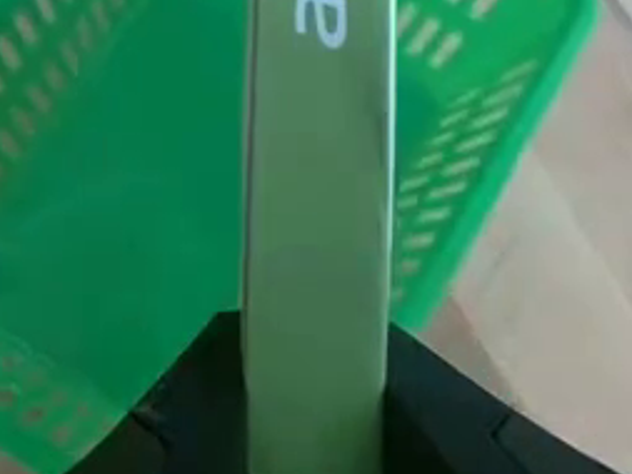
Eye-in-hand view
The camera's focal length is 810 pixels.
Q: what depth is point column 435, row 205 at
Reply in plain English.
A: It's 19.6 cm away.
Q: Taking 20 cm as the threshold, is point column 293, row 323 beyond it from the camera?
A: no
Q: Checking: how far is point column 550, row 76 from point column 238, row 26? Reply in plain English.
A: My estimate is 9.0 cm.
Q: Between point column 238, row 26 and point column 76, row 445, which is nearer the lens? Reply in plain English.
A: Point column 76, row 445.
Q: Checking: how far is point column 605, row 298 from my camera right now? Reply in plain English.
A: Approximately 23.8 cm.
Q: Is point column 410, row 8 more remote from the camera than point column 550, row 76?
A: yes
